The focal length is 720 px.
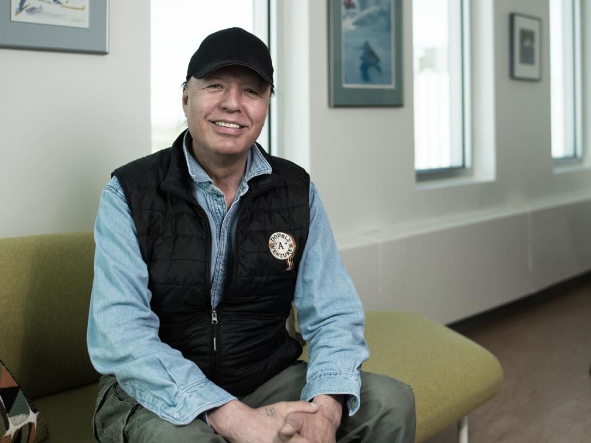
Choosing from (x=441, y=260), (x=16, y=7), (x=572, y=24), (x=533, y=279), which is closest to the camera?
(x=16, y=7)

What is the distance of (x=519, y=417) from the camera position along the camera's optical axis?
9.08 ft

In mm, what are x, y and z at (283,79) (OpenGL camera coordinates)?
(-53, 623, -3149)

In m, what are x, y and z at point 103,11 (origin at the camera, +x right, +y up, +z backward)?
(-0.61, 0.67, -2.27)

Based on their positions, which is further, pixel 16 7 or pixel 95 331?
pixel 16 7

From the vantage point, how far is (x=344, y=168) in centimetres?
328

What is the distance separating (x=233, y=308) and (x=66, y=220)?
88cm

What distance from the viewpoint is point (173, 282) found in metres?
1.58

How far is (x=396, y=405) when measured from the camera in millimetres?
1564

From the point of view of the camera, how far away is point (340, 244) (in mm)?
3137

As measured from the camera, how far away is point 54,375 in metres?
1.91

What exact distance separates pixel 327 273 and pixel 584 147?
15.0 feet

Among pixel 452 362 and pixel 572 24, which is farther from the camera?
pixel 572 24

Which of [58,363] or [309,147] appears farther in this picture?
[309,147]

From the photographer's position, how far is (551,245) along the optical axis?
462 centimetres

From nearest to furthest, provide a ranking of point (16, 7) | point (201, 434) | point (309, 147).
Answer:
point (201, 434) < point (16, 7) < point (309, 147)

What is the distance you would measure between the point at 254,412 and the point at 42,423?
56cm

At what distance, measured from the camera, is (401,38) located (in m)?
3.51

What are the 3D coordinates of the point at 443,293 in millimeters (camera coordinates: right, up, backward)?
(762, -370, -3672)

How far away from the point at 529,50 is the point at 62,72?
325cm

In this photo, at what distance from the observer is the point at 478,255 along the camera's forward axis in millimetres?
3912

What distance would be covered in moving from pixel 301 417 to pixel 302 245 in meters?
0.46

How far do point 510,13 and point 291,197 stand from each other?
10.4 ft
